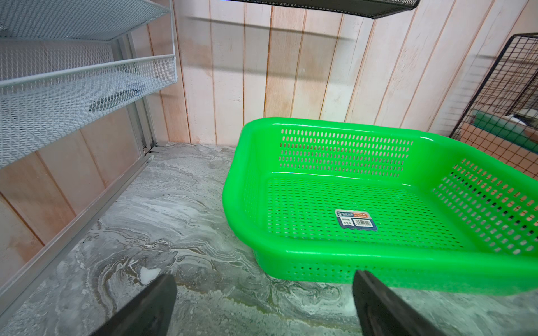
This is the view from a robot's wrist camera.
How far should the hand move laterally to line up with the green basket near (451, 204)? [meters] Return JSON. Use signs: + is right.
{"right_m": 0.296}
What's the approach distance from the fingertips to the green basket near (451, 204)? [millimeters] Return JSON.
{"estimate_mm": 181}
